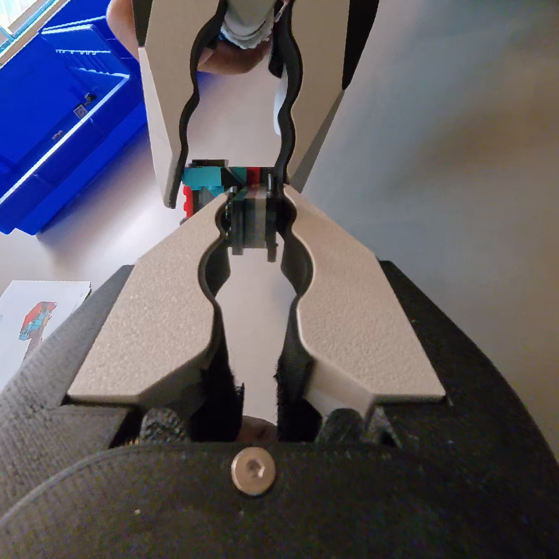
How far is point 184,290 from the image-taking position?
8.6cm

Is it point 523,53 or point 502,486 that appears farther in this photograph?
point 523,53

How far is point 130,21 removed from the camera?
5.67 inches

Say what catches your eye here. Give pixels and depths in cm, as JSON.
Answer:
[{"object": "white table", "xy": [426, 172], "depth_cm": 19.2}, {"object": "blue bin", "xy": [36, 127], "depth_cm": 50.2}, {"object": "lego model", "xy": [253, 228], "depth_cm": 12.5}, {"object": "open instruction booklet", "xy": [21, 334], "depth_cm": 28.3}]

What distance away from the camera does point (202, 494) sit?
0.052 meters

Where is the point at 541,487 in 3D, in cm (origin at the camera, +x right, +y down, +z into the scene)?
(3.7, 2.9, 6.0)

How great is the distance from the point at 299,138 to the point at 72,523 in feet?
0.446

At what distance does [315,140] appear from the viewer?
5.75 inches

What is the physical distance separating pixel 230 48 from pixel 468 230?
154mm

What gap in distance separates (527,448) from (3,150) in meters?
0.672

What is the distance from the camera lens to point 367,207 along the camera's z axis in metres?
0.199

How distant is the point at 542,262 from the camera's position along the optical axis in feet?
0.497

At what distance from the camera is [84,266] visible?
0.291 meters

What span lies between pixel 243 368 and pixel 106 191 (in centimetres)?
25.7

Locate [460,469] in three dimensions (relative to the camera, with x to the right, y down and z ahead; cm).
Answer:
(2.7, 2.7, 6.1)

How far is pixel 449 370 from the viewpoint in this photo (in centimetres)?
7.4
